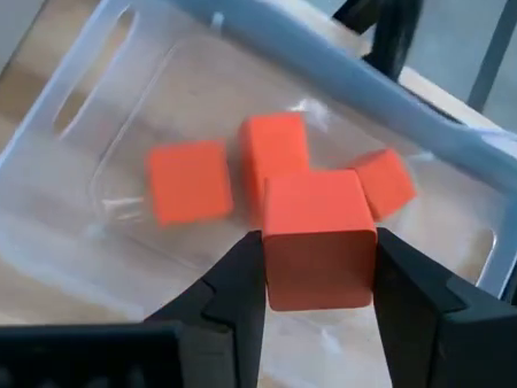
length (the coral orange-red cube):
1.6 in.
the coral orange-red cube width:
1.1 in.
